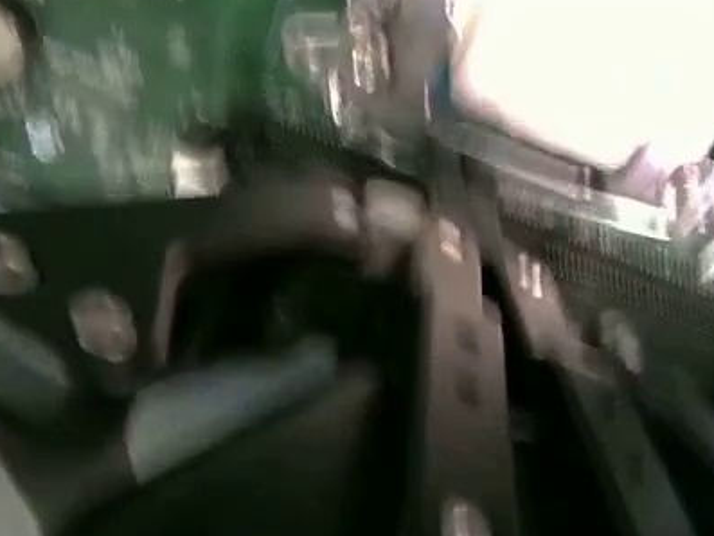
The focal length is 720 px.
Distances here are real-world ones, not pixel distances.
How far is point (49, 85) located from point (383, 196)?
8.7cm

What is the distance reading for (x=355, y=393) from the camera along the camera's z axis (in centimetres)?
8.3

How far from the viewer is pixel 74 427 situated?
72 mm

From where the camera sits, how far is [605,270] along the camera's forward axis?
0.164m

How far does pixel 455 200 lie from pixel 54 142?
0.327ft

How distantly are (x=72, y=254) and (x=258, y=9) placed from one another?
0.080 metres

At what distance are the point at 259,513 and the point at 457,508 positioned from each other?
1.8 cm

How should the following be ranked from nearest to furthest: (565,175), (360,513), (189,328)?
(360,513)
(189,328)
(565,175)

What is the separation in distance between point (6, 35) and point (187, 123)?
0.132ft

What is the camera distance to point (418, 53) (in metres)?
0.133

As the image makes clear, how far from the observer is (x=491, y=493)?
6.9 cm

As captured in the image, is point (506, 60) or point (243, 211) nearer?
point (243, 211)

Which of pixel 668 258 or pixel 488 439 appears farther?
pixel 668 258

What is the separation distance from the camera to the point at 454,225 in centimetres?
12.0

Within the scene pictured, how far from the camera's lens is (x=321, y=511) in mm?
68

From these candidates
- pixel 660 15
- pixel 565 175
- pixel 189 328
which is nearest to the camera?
pixel 189 328

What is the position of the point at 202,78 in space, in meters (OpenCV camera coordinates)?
(-0.033, -0.041, 0.153)

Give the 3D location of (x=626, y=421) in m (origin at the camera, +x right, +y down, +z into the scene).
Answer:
(0.034, 0.019, 0.090)

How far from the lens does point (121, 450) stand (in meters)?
0.073

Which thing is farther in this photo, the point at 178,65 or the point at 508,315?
the point at 178,65

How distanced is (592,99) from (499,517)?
90mm

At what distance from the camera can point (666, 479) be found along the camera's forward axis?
0.268 ft

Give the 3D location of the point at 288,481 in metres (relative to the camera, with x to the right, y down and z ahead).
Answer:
(-0.006, 0.020, 0.070)
